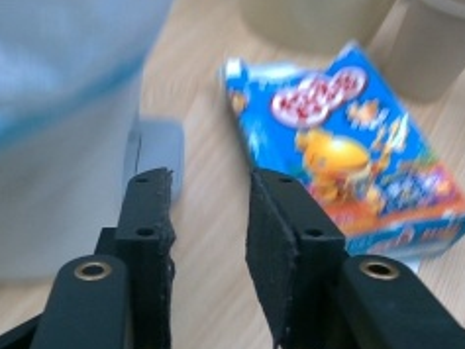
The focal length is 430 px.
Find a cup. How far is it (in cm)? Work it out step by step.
Position in the image: (309, 16)
Edge pixels: (244, 18), (383, 18)
Size in the image = 383 - 244 = 139 px
Actual size ≈ 12.3 cm
Distance from the camera = focal length · actual size / size in the image = 430 · 12.3 / 139 = 38.1 cm
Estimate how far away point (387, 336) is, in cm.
6.1
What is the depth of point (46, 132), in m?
0.153
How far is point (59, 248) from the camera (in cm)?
22.6
